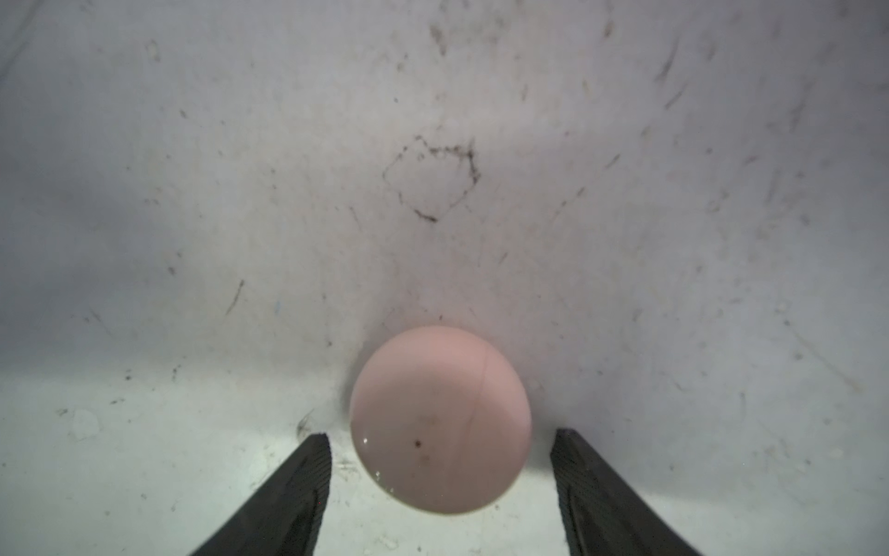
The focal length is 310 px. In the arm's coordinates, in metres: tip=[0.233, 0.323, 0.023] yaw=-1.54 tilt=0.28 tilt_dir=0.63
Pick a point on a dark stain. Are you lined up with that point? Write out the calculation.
Dark stain: at (436, 33)
Going straight down, the gripper lands at: (440, 449)
Offset right in the image ≈ -0.002 m
Offset up in the image ≈ 0.106 m
Image right, in the arm's axes = (cos(yaw), sin(yaw)) = (cos(-1.54), sin(-1.54)) = (0.031, -1.000)
Image up, in the arm's axes = (-sin(yaw), cos(yaw)) = (1.000, 0.031)
Move = offset right · image right + offset up · image up = -0.002 · (0.031, -1.000) + 0.106 · (1.000, 0.031) = (0.106, 0.005) m
Goal = tip + move = (0.233, 0.323) + (0.106, 0.005) = (0.339, 0.328) m
Length of the move = √(0.106² + 0.005²) = 0.106 m
Lined up (within 0.02 m)? 0.106 ≥ 0.02, so no
